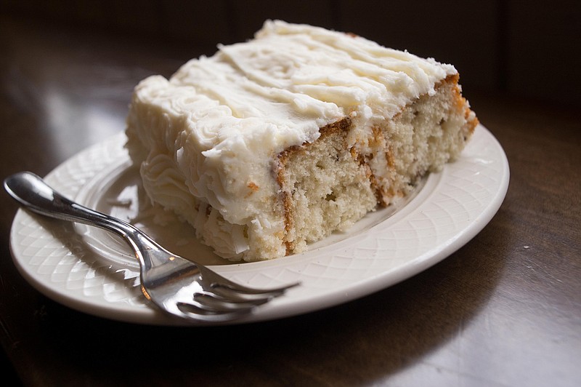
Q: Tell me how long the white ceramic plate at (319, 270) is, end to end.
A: 6.4 inches
